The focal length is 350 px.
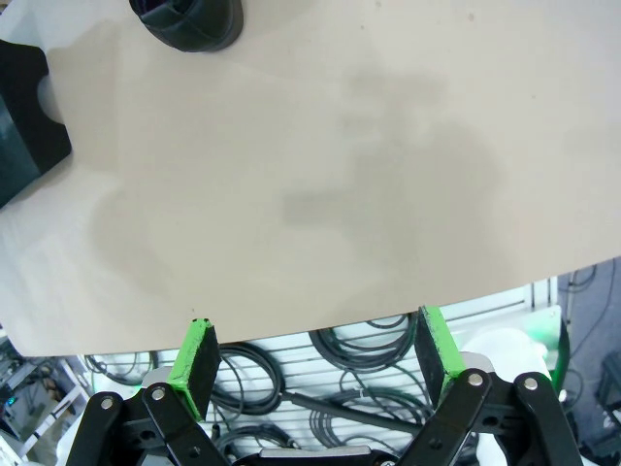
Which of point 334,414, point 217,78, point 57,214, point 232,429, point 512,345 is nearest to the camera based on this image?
point 217,78

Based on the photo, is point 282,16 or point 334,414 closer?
point 282,16

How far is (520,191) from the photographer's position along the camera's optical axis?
28.3cm

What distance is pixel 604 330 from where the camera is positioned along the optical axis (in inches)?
46.55

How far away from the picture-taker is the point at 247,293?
377mm

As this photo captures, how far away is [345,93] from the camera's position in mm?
284

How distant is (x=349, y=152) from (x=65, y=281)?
17.79 inches

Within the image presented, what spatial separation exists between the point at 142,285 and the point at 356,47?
1.193 ft

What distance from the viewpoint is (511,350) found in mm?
446

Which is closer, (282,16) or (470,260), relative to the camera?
(282,16)

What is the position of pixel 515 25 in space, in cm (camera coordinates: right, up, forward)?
(18.0, 19.1, 22.9)

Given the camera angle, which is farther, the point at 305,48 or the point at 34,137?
the point at 34,137

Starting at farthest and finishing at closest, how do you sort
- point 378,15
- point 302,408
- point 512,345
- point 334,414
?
point 302,408
point 334,414
point 512,345
point 378,15

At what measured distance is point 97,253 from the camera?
15.92 inches

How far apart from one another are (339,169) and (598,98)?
0.269 meters

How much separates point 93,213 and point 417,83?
395mm

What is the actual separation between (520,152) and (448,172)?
0.072m

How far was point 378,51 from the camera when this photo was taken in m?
0.266

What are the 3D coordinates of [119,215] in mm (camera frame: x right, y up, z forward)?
(-228, 33, 375)

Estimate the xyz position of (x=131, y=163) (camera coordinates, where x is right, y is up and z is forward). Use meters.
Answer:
(-0.199, 0.087, 0.347)

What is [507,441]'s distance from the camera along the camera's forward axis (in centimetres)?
8.3

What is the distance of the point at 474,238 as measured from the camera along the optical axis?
30.8cm

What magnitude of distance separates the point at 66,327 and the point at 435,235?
22.76 inches
